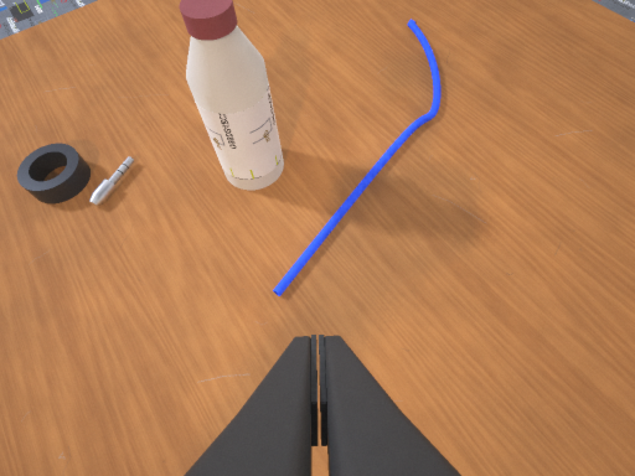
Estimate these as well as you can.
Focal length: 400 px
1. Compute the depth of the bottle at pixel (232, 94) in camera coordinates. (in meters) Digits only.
0.251
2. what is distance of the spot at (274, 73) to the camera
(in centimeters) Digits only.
40.8
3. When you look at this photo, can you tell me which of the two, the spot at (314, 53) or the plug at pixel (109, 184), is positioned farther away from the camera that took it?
spot at (314, 53)
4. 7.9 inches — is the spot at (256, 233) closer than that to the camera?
No
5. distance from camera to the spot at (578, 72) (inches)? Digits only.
15.2
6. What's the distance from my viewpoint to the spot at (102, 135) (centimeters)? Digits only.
37.8
